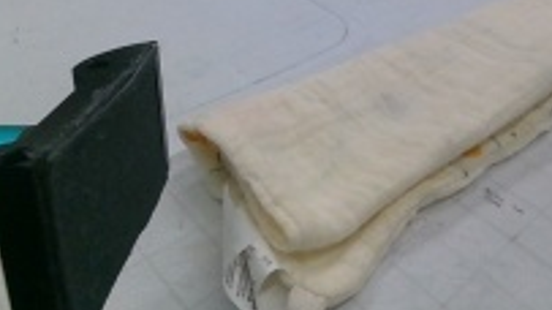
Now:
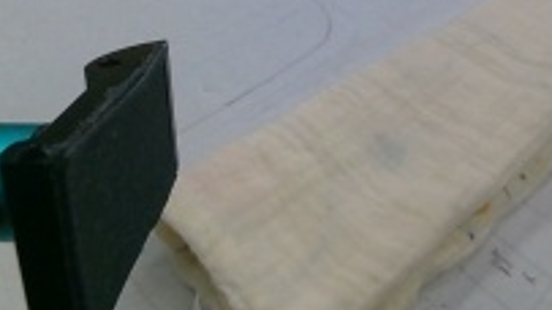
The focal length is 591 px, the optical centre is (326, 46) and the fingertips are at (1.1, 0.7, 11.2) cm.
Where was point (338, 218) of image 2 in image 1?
[347, 150]
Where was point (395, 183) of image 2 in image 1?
[397, 127]
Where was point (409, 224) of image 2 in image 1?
[407, 152]
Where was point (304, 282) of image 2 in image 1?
[316, 191]
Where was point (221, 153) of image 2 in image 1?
[249, 98]
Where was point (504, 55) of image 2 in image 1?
[497, 42]
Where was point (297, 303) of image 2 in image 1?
[310, 201]
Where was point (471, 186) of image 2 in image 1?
[463, 127]
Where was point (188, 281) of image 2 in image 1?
[219, 191]
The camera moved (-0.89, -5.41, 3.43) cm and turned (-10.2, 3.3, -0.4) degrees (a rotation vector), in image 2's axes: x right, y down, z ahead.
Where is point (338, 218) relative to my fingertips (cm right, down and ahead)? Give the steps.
In image 1: (347, 150)
Lens distortion: small
Corrected for the turn = (347, 150) rotated by (10.2, -3.3, 0.4) degrees = (312, 44)
Disparity in y = 44 - 218 = -174 px
Pixels from centre = 44 - 46 = -2 px
Depth = (focal length · move down - pixels from centre · move ahead) / disparity = (591 · (-5.41) - (-2) · 3.43) / (-174) = (-3197.31 - (-6.86)) / (-174) = -3190.45 / (-174) = 18.3 cm
Right of the camera = (x - centre x) · depth / focal length = (338 - 326) · 18.3 / 591 = 0.4 cm
Down from the camera = (y - centre y) · depth / focal length = (218 - 46) · 18.3 / 591 = 5.3 cm
Offset = (right, down, depth) - fingertips = (0.4, 5.3, 18.3) - (1.1, 0.7, 11.2) = (-0.7, 4.6, 7.1) cm
Between the fingers? no
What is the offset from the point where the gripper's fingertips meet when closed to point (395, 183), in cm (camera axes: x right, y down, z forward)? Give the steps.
In image 1: (397, 127)
Lens distortion: small
Corrected for the turn = (397, 127) rotated by (10.2, -3.3, 0.4) degrees = (362, 21)
Disparity in y = 21 - 183 = -162 px
Pixels from centre = 21 - 46 = -25 px
Depth = (focal length · move down - pixels from centre · move ahead) / disparity = (591 · (-5.41) - (-25) · 3.43) / (-162) = (-3197.31 - (-85.75)) / (-162) = -3111.56 / (-162) = 19.2 cm
Right of the camera = (x - centre x) · depth / focal length = (395 - 326) · 19.2 / 591 = 2.2 cm
Down from the camera = (y - centre y) · depth / focal length = (183 - 46) · 19.2 / 591 = 4.5 cm
Offset = (right, down, depth) - fingertips = (2.2, 4.5, 19.2) - (1.1, 0.7, 11.2) = (1.1, 3.8, 8.0) cm
Between the fingers? no
